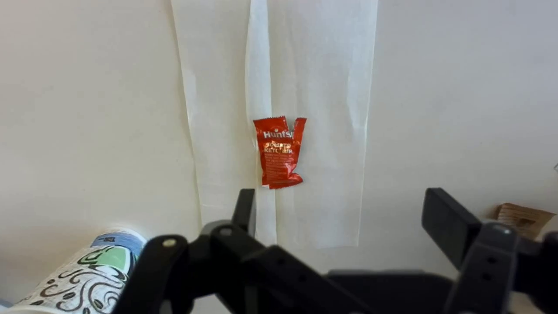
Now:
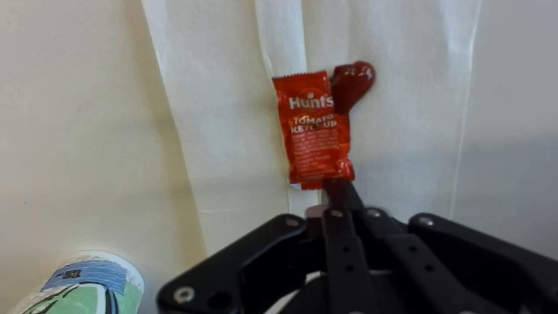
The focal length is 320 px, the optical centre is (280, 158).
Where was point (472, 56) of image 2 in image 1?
[367, 132]
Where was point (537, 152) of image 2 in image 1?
[408, 191]
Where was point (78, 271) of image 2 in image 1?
[113, 238]
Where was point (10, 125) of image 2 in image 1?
[88, 140]
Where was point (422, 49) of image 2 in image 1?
[338, 125]
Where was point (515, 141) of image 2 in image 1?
[394, 183]
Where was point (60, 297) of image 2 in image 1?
[104, 251]
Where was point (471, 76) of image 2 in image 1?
[367, 143]
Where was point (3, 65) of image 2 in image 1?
[93, 106]
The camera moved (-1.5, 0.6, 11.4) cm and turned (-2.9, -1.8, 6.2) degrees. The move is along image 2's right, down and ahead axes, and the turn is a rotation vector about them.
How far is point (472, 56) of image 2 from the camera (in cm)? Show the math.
In image 1: (367, 132)
Lens distortion: small
Without the rotation = (367, 132) rotated by (2.9, 1.8, -6.2) degrees = (374, 105)
Parallax in x = 374 - 472 = -98 px
Pixels from centre = 374 - 280 = 94 px
Depth = (focal length * move right - pixels from centre * move ahead) / parallax = (320 * (-1.5) - 94 * 11.4) / (-98) = (-480 - 1071.6) / (-98) = -1551.6 / (-98) = 15.8 cm
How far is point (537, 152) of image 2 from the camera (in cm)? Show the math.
In image 1: (408, 191)
Lens distortion: small
Without the rotation = (408, 191) rotated by (2.9, 1.8, -6.2) degrees = (421, 160)
Parallax in x = 421 - 537 = -116 px
Pixels from centre = 421 - 280 = 141 px
Depth = (focal length * move right - pixels from centre * move ahead) / parallax = (320 * (-1.5) - 141 * 11.4) / (-116) = (-480 - 1607.4) / (-116) = -2087.4 / (-116) = 18.0 cm
